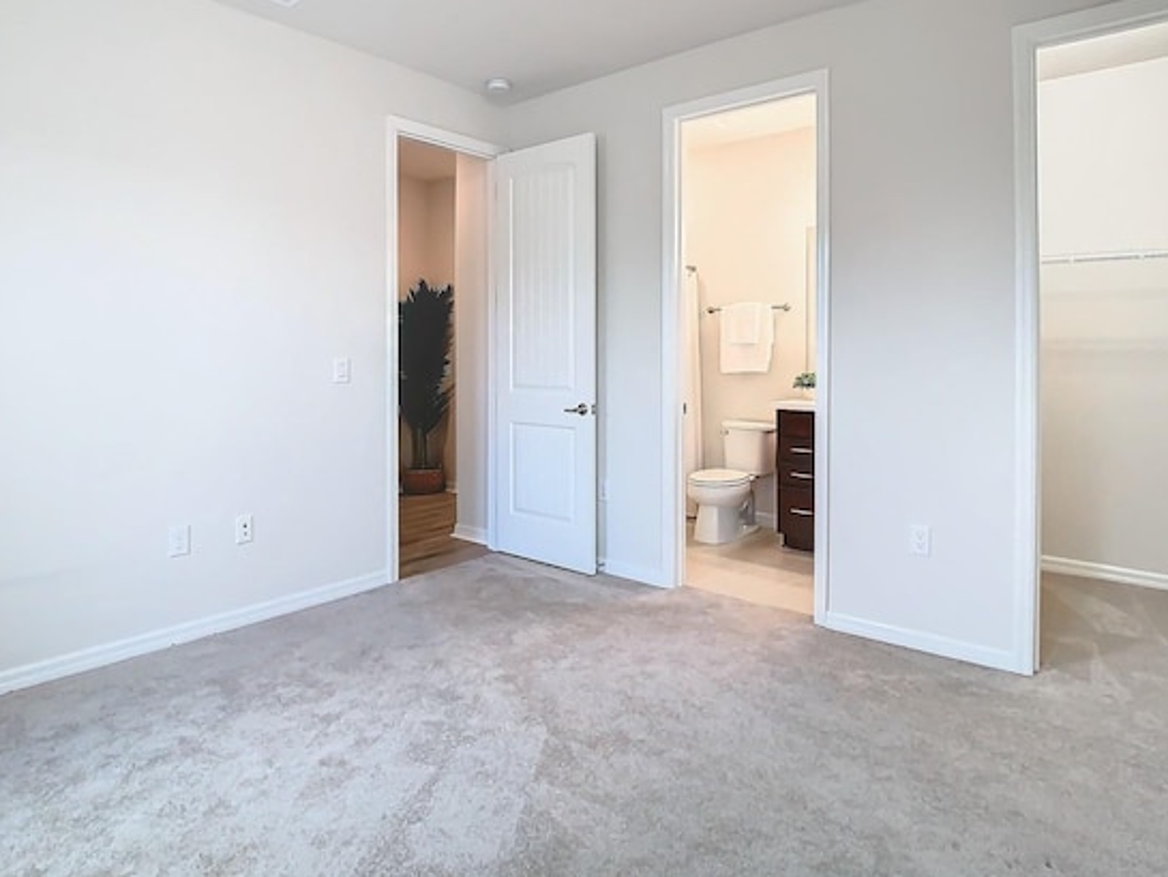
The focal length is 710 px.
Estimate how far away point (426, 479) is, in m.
6.168
